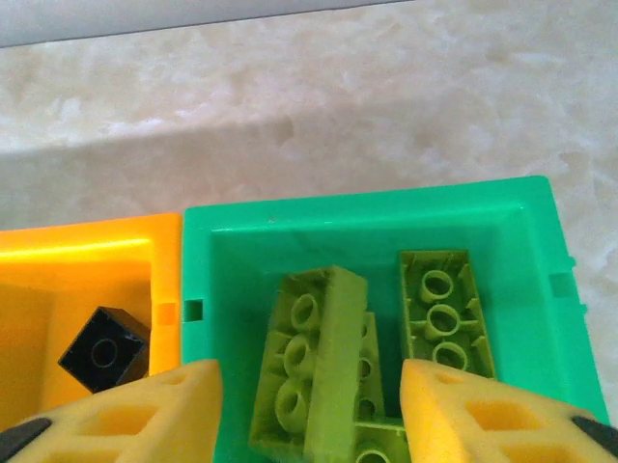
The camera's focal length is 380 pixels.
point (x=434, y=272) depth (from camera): 0.165 m
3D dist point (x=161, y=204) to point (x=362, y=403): 0.153 m
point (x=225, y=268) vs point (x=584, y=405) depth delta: 0.030 m
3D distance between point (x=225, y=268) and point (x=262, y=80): 0.147 m
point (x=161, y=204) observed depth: 0.220 m
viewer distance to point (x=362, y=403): 0.156 m
